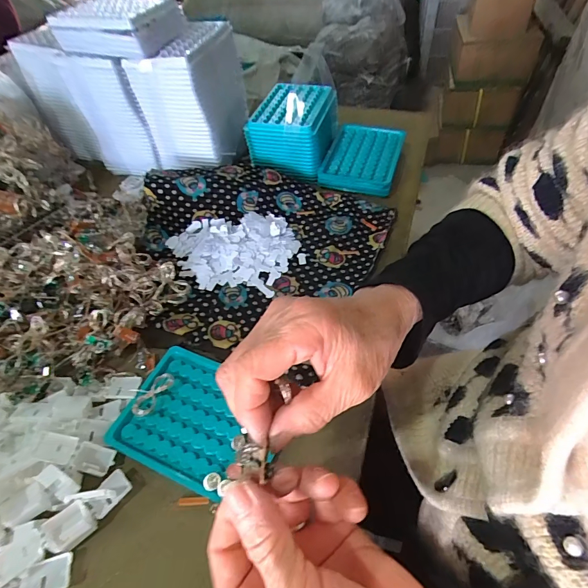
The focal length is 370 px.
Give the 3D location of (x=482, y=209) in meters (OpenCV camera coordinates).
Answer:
(0.162, -0.072, 0.315)

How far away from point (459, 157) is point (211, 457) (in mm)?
1970

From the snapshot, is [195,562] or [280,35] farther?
[280,35]

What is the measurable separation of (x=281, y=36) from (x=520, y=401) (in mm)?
2170

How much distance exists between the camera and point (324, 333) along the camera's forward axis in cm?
18.8

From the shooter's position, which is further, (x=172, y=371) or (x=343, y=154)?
(x=343, y=154)

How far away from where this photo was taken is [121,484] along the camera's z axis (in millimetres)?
267

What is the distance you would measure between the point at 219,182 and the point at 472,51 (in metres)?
1.566

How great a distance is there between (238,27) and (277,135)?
5.596 feet

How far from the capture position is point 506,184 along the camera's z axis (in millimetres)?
305

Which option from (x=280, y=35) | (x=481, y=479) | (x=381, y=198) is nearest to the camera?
(x=481, y=479)

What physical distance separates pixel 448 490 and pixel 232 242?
12.23 inches

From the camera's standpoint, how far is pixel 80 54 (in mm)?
420

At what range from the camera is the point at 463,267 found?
292 mm

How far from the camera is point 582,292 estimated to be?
0.626 feet

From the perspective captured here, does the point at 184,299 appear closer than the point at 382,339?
No

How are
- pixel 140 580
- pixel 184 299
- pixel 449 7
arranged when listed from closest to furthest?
pixel 140 580, pixel 184 299, pixel 449 7

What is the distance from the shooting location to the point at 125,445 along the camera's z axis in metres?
0.290

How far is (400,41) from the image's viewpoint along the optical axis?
1.693m

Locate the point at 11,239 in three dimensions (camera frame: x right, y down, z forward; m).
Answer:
(-0.327, -0.063, 0.427)

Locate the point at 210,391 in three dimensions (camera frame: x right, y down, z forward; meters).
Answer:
(-0.072, 0.084, 0.318)

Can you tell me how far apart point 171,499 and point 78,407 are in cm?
11.1

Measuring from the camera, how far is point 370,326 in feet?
0.691
